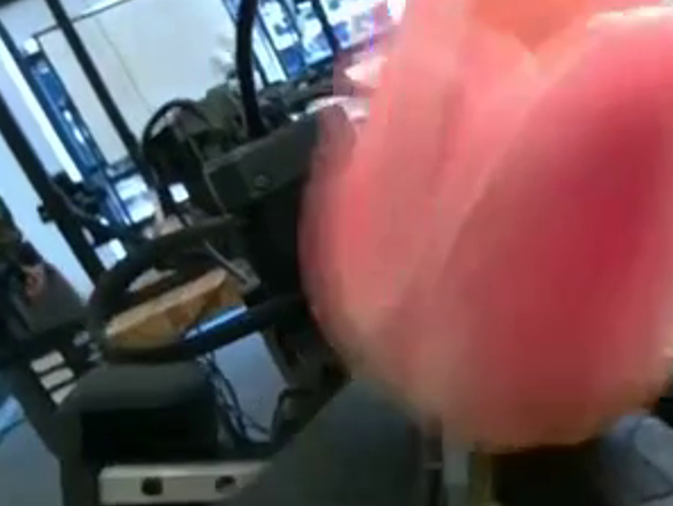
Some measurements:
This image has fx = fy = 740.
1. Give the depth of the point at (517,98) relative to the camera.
0.063 m
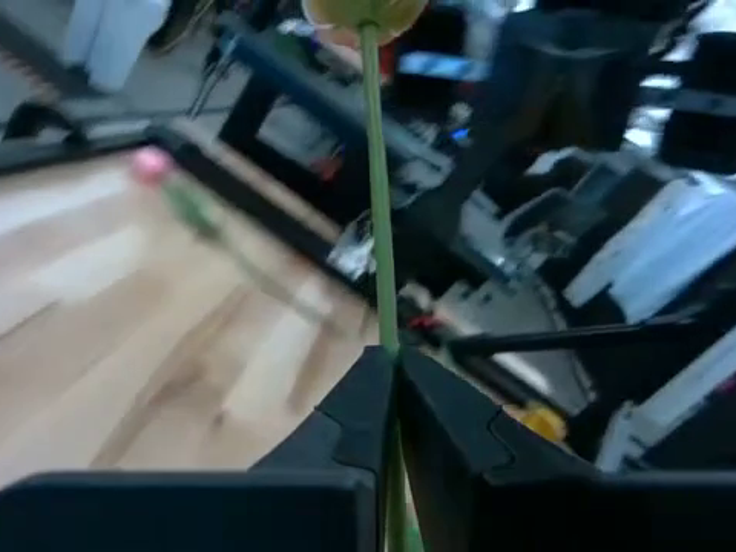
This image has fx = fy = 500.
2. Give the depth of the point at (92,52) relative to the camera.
2.786 m
